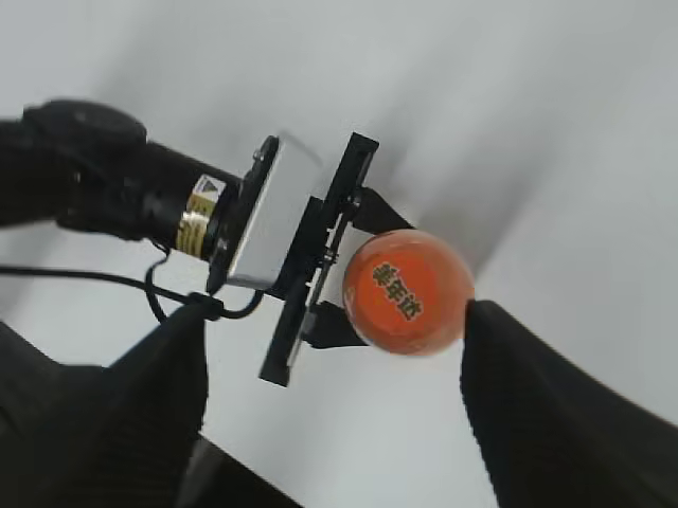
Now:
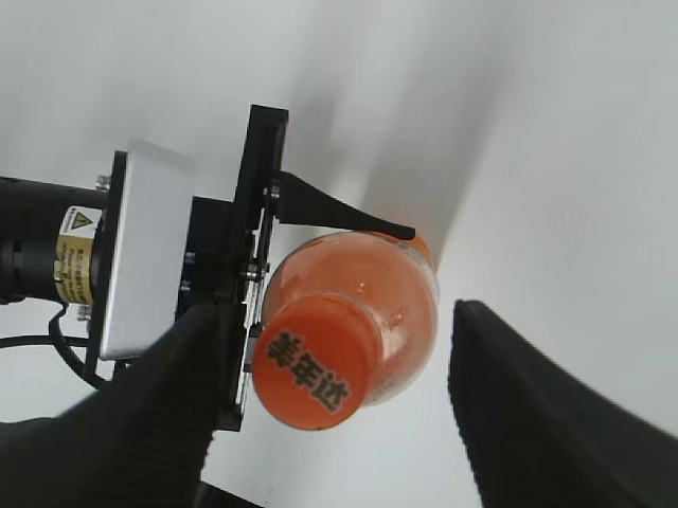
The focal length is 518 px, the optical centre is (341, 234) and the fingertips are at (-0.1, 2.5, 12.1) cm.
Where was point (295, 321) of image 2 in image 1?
[394, 257]
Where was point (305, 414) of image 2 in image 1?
[390, 319]
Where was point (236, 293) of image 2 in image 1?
[309, 272]
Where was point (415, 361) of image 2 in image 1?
[442, 340]
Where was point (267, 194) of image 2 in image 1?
[350, 201]
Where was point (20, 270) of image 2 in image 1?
[155, 213]
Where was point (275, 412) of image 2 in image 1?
[369, 314]
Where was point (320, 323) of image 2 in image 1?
[412, 260]
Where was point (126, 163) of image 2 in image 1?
[278, 145]
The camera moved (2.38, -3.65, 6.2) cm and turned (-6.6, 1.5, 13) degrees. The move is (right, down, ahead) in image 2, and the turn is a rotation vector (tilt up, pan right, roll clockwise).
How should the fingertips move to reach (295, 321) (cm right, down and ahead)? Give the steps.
Same point in image 1: (394, 257)
Lens distortion: small
With the camera's turn undone = (394, 257) rotated by (6.6, -1.5, -13) degrees = (378, 187)
Shift in y = 187 − 321 = -134 px
Pixels from centre = 187 − 234 = -47 px
Depth = (focal length × move down − pixels from centre × move ahead) / shift = (518 × (-3.65) − (-47) × 6.2) / (-134) = (-1890.7 − (-291.4)) / (-134) = -1599.3 / (-134) = 11.9 cm
Right of the camera = (x − centre x) × depth / focal length = (295 − 341) × 11.9 / 518 = -1.1 cm
Down from the camera = (y − centre y) × depth / focal length = (321 − 234) × 11.9 / 518 = 2.0 cm
From the fingertips = (right, down, depth) − fingertips = (-1.1, 2.0, 11.9) − (-0.1, 2.5, 12.1) = (-1.0, -0.5, -0.2) cm
Would the fingertips close on that exact spot? yes
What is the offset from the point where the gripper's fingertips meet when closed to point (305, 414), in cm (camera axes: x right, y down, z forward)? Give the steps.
Same point in image 1: (390, 319)
Lens distortion: small
With the camera's turn undone = (390, 319) rotated by (6.6, -1.5, -13) degrees = (387, 248)
Shift in y = 248 − 414 = -166 px
Pixels from centre = 248 − 234 = 14 px
Depth = (focal length × move down − pixels from centre × move ahead) / shift = (518 × (-3.65) − 14 × 6.2) / (-166) = (-1890.7 − 86.8) / (-166) = -1977.5 / (-166) = 11.9 cm
Right of the camera = (x − centre x) × depth / focal length = (305 − 341) × 11.9 / 518 = -0.8 cm
Down from the camera = (y − centre y) × depth / focal length = (414 − 234) × 11.9 / 518 = 4.1 cm
From the fingertips = (right, down, depth) − fingertips = (-0.8, 4.1, 11.9) − (-0.1, 2.5, 12.1) = (-0.7, 1.6, -0.2) cm
Would the fingertips close on that exact spot? maybe
